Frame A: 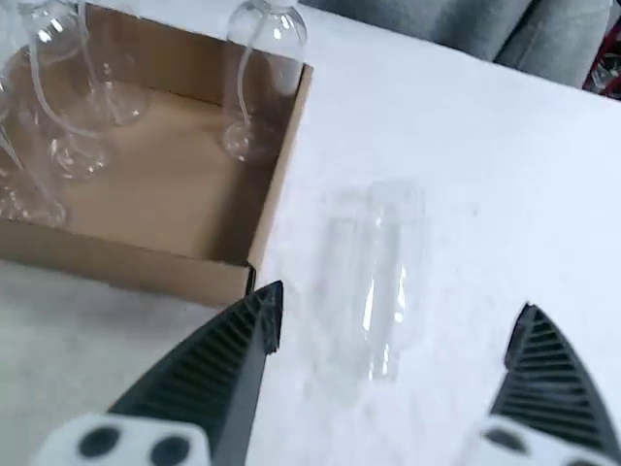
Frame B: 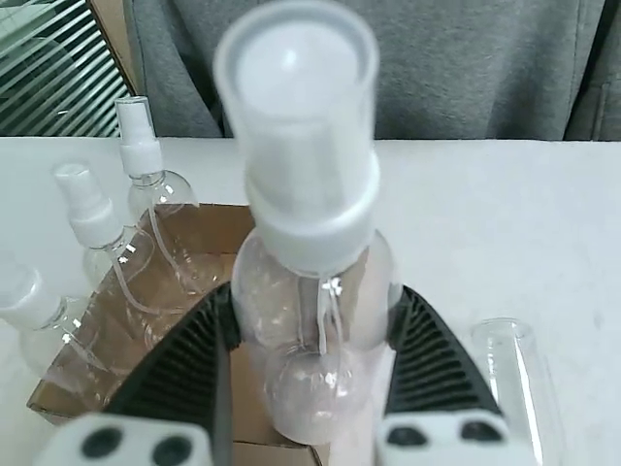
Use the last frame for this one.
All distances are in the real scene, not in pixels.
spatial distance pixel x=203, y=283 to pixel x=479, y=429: 28.6 centimeters
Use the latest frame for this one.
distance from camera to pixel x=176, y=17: 43.4 centimeters
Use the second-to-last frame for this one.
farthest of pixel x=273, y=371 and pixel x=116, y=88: pixel x=116, y=88
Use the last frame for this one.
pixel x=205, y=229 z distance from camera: 33.8 centimeters
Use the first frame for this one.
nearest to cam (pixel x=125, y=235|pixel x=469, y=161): pixel x=125, y=235
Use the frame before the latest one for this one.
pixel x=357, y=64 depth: 38.7 centimeters
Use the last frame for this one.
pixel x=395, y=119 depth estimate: 47.5 centimeters
